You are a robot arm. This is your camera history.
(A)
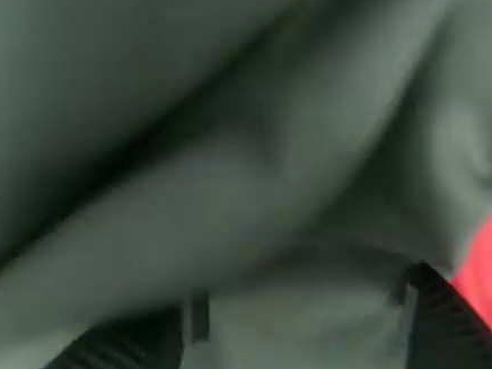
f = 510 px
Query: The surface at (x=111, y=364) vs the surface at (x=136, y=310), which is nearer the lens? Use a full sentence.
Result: Depth-wise, of the surface at (x=111, y=364) and the surface at (x=136, y=310), the nearer is the surface at (x=111, y=364).
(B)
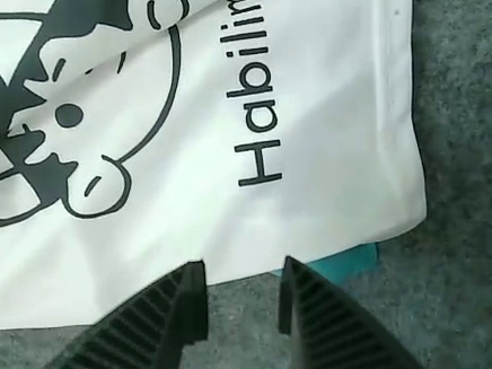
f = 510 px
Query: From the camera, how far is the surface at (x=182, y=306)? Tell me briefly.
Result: The surface at (x=182, y=306) sits 11.6 cm from the camera.
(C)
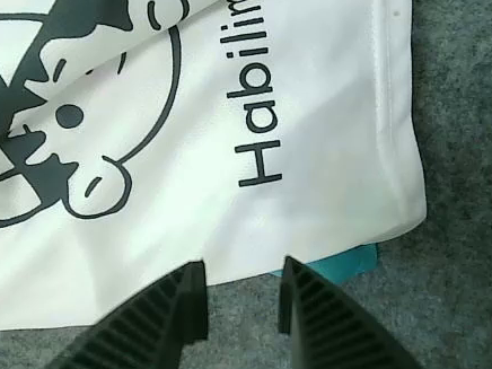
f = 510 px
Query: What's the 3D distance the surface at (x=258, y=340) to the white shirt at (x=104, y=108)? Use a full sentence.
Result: Between the surface at (x=258, y=340) and the white shirt at (x=104, y=108), the distance is 13.2 cm.
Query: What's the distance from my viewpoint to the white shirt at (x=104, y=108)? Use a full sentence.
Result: The white shirt at (x=104, y=108) lies at roughly 20.4 cm from the camera.
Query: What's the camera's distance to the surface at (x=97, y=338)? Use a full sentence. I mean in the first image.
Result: The surface at (x=97, y=338) lies at roughly 10.0 cm from the camera.
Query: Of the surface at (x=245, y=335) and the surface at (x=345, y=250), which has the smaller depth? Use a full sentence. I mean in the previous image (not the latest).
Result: For the surface at (x=245, y=335) versus the surface at (x=345, y=250), closer to the camera is the surface at (x=345, y=250).
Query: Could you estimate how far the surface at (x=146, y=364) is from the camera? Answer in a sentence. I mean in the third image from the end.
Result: The camera's distance to the surface at (x=146, y=364) comes out to 9.5 cm.
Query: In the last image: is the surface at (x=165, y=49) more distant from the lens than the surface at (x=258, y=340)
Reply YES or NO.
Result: NO
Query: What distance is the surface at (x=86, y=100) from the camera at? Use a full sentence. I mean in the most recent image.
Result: The range from the camera to the surface at (x=86, y=100) is 20.6 cm.
